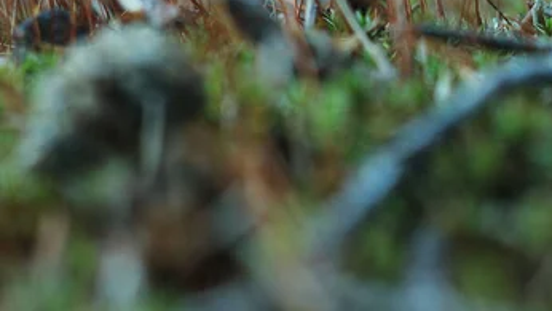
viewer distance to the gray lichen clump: 23.2 centimetres
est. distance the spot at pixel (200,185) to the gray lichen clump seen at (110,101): 2.0 centimetres
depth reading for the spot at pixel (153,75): 23.1 centimetres
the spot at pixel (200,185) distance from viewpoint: 22.4 centimetres
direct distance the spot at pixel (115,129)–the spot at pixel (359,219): 4.4 centimetres
